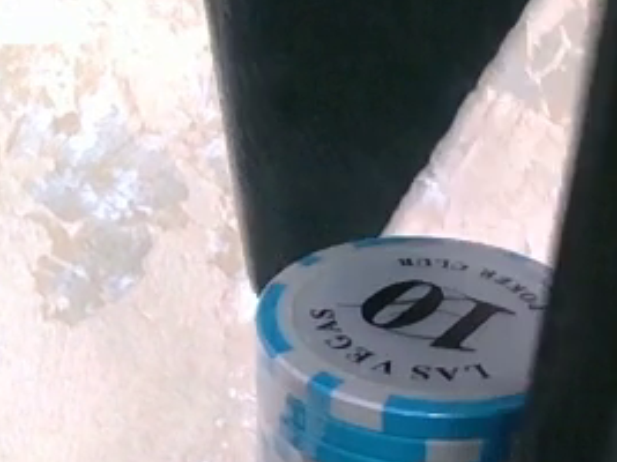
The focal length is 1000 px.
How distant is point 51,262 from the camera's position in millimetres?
302

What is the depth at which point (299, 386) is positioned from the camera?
103 millimetres

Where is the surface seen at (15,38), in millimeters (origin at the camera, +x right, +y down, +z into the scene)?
(-83, -54, 312)

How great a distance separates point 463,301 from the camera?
11.6 centimetres

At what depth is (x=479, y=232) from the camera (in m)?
0.35

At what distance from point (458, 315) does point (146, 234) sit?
0.21 m

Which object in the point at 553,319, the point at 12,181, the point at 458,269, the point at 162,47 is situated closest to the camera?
the point at 553,319

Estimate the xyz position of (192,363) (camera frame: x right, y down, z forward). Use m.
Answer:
(-0.034, 0.041, 0.309)

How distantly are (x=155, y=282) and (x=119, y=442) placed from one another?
0.05 meters

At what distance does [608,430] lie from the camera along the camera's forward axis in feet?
0.25

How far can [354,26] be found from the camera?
0.396ft

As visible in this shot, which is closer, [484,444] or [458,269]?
[484,444]

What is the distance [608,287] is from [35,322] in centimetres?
25.2

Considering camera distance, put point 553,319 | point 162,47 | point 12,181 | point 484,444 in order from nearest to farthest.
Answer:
point 553,319 → point 484,444 → point 12,181 → point 162,47

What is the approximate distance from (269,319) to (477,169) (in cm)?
25.0

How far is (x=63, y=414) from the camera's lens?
0.969ft

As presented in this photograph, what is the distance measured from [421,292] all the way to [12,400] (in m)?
0.20

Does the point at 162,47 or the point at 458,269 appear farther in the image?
the point at 162,47

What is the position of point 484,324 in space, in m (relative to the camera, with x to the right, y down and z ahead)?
(0.020, 0.011, 0.111)

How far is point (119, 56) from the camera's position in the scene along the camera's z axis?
0.32 metres

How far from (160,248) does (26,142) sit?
0.05 metres

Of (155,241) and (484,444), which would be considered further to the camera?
(155,241)

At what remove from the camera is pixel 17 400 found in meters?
0.29
